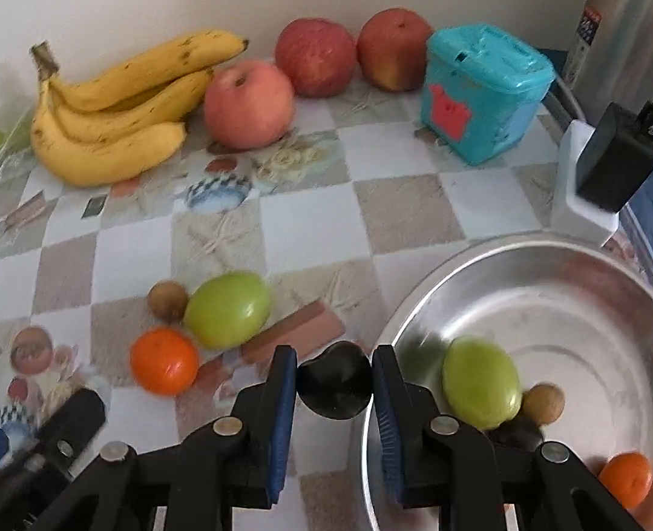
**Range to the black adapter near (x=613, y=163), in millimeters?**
174

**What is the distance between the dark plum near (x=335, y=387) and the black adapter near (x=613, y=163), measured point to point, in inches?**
8.4

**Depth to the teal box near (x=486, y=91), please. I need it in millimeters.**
203

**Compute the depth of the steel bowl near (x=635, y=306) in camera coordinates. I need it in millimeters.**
182

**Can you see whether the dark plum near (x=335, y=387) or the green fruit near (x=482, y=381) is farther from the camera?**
green fruit

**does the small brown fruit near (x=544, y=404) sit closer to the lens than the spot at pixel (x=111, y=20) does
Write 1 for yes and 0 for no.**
1

